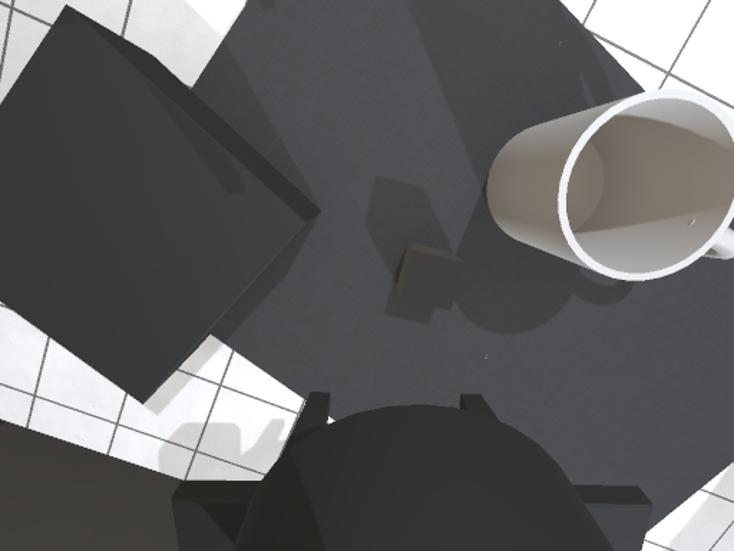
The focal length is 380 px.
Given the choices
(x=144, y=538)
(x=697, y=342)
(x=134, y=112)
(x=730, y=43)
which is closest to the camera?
(x=134, y=112)

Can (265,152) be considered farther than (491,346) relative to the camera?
No

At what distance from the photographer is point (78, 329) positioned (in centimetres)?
17.7

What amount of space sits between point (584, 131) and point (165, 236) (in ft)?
0.570

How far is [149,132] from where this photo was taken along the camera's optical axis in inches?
6.13

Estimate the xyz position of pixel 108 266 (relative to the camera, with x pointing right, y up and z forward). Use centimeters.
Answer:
(-11.6, 0.4, 16.9)

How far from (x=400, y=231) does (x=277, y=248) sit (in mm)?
88

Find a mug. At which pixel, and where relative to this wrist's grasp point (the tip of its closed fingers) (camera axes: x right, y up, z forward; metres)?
(622, 185), offset (0.129, 0.092, 0.072)

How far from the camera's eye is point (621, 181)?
0.206 meters

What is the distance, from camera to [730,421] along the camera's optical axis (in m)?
0.267

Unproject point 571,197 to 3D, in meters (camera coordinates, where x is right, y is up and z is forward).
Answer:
(0.120, 0.046, 0.223)

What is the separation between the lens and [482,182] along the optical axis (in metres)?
0.224

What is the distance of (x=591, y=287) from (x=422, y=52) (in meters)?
0.175

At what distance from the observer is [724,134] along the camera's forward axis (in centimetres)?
14.0

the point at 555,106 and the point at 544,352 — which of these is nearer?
the point at 555,106

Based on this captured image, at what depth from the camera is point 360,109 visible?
0.214 m

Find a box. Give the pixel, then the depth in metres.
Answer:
(129,207), 0.163 metres

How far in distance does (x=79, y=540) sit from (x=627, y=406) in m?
0.630

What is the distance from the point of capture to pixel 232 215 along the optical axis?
164 millimetres
